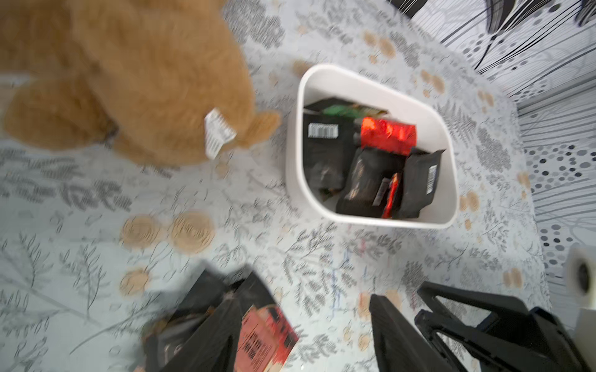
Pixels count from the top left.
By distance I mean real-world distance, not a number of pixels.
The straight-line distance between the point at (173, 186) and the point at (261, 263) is 4in.
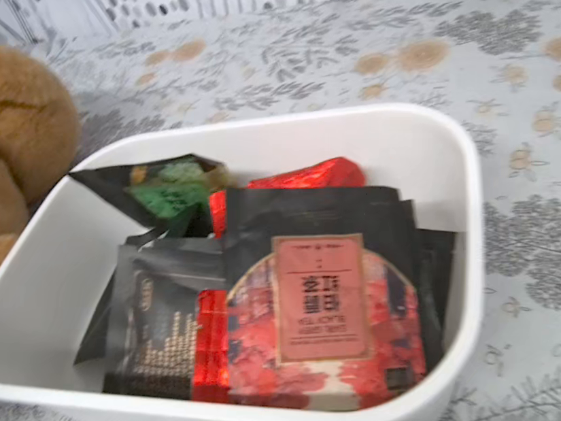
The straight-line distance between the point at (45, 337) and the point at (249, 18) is 15in.
